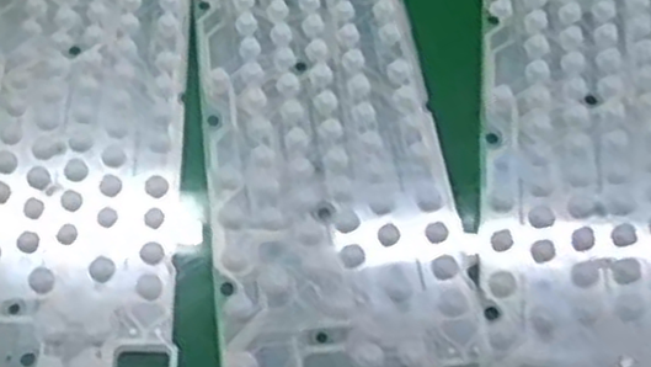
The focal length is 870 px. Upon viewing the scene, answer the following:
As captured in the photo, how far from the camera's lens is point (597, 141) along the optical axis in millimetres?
469

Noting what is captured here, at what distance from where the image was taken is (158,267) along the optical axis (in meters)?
0.41

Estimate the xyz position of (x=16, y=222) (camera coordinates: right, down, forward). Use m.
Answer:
(-0.153, 0.019, 0.417)

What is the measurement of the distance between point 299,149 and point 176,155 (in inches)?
2.52

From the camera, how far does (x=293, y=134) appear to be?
462 mm

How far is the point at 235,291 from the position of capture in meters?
0.41

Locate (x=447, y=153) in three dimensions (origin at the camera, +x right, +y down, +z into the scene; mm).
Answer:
(61, -15, 464)

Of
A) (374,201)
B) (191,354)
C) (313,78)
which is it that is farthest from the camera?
(313,78)

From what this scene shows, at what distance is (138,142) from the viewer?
0.45 meters

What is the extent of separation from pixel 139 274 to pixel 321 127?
0.13 metres

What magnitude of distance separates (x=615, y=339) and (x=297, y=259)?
0.14 meters

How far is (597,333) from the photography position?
15.90 inches

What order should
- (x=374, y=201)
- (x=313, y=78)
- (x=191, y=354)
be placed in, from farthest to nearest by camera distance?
(x=313, y=78) > (x=374, y=201) > (x=191, y=354)

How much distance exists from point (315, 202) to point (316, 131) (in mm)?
45

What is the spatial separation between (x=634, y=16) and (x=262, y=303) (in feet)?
0.89

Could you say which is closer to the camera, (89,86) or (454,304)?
(454,304)

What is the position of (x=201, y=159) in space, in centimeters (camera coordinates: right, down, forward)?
(-6.5, -1.2, 45.0)

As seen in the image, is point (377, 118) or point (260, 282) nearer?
point (260, 282)

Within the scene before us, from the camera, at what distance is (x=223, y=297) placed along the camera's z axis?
405 mm

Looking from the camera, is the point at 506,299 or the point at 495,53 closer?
the point at 506,299

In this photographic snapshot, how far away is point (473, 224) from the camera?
17.24 inches

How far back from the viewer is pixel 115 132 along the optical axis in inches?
17.90

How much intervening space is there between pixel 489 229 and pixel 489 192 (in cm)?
2.5
